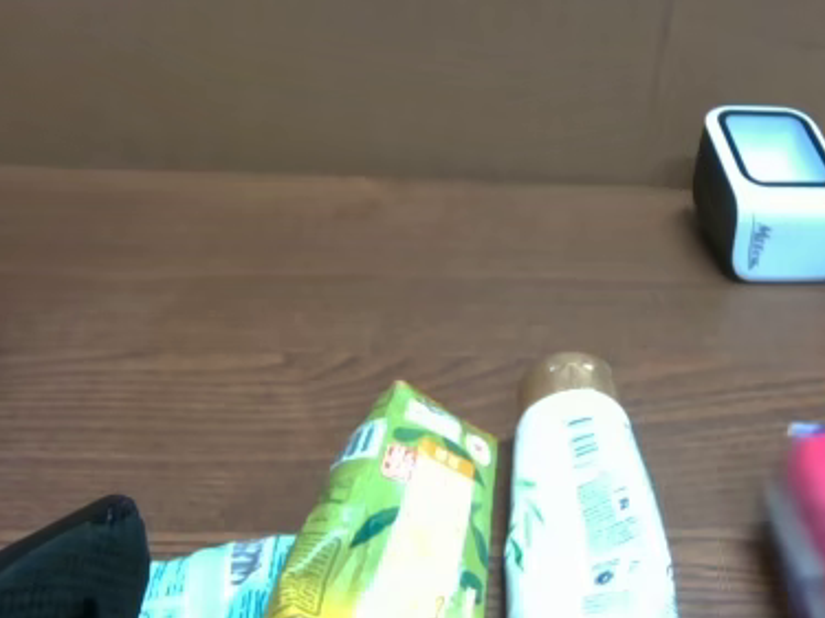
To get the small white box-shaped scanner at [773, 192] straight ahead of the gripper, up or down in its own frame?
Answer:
Down
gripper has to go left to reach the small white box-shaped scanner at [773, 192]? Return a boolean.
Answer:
False
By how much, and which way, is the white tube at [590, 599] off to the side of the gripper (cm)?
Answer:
Right: 2.8cm
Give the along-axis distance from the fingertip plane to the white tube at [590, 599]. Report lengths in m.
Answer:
Roughly 0.094m
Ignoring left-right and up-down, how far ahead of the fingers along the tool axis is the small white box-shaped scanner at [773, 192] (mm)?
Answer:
Roughly 388mm
